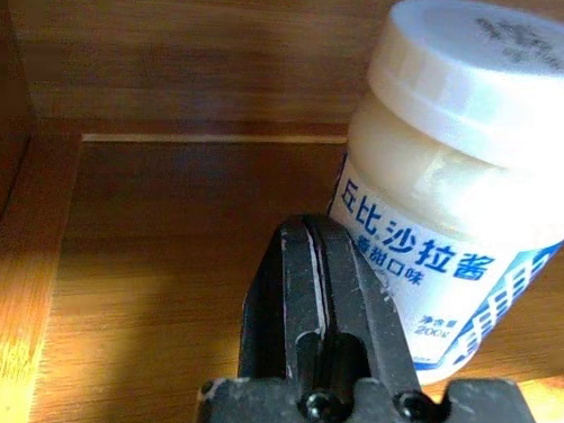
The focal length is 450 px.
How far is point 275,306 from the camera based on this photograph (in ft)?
0.24

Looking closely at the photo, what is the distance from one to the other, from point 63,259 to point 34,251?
0.039ft

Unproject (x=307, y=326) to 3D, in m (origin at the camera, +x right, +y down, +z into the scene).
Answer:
(0.004, 0.018, 0.069)

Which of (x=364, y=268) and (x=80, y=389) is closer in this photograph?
(x=364, y=268)

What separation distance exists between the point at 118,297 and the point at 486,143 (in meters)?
0.13

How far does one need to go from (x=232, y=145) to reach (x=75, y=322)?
126 mm

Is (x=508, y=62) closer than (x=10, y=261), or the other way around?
(x=508, y=62)

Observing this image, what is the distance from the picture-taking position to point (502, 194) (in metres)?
0.08

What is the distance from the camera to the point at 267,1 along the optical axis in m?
0.21

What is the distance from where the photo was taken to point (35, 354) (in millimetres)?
131

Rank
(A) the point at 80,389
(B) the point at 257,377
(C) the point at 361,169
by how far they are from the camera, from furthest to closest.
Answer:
(A) the point at 80,389 → (C) the point at 361,169 → (B) the point at 257,377

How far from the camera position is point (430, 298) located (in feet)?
0.33

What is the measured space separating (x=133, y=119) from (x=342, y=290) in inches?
7.67

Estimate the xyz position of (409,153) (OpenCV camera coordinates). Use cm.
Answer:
(2.4, -1.1, 8.4)

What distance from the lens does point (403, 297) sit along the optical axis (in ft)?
0.34

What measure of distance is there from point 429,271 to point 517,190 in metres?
0.03

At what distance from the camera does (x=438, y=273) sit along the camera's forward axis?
9.7 centimetres

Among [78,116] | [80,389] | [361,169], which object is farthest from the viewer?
[78,116]

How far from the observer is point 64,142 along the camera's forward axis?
0.725ft

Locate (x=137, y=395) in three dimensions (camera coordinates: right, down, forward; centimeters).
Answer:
(-4.1, 5.2, 12.5)

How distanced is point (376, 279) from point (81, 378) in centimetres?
9.5

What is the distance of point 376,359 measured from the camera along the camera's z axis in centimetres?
6.6

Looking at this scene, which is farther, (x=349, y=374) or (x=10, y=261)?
(x=10, y=261)
